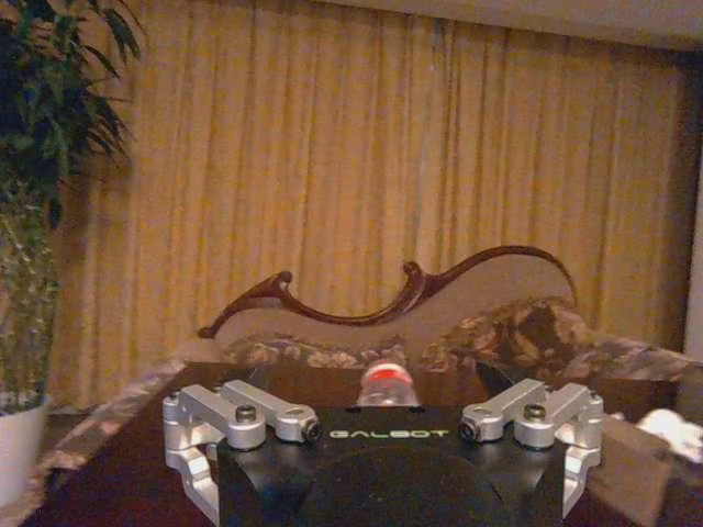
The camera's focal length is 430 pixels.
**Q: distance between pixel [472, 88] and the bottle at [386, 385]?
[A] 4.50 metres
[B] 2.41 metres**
B

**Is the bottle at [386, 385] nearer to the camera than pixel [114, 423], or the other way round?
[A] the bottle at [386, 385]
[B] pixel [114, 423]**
A

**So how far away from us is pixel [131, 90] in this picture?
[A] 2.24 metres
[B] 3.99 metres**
A

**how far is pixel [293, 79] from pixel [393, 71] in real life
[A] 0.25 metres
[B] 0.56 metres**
B

